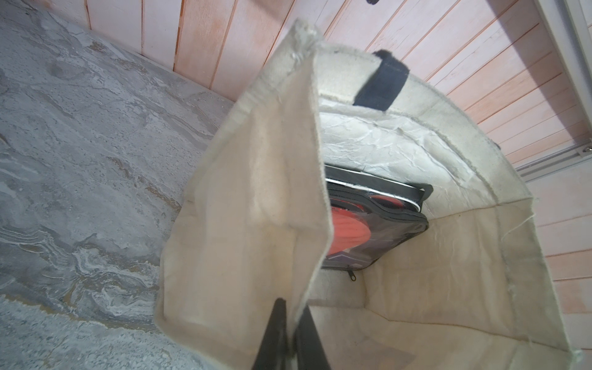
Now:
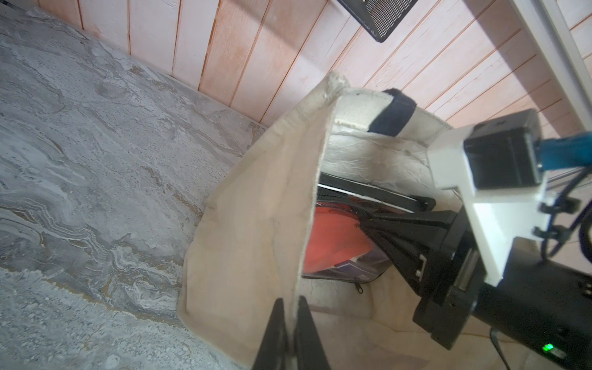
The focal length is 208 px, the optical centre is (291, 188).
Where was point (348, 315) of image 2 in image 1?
[341, 306]
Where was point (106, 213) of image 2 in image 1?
[66, 212]
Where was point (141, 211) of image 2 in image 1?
[109, 207]
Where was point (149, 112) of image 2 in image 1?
[115, 95]
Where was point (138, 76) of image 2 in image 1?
[100, 54]
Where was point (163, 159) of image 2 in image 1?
[133, 148]
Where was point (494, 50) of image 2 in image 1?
[494, 19]
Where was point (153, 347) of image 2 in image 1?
[128, 357]
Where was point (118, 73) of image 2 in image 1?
[75, 50]
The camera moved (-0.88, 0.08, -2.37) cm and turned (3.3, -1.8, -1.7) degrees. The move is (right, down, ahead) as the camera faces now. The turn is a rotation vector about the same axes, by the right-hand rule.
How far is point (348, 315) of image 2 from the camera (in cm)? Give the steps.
Same point in image 1: (341, 306)
Lens distortion: small, but non-square pixels can throw off triangulation
Estimated depth ≈ 32.8 cm
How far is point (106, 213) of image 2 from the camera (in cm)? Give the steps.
Same point in image 1: (66, 212)
Lens distortion: small
With the camera's turn undone = (66, 212) rotated by (-3.3, 1.8, 1.7) degrees = (77, 217)
Shift in x = 77 − 106 = -29 px
Pixels from centre = 77 − 291 = -214 px
Depth = (focal length × move right − pixels from centre × move ahead) / shift = (208 × (-0.88) − (-214) × (-2.37)) / (-29) = (-183.04 − 507.18) / (-29) = -690.22 / (-29) = 23.8 cm
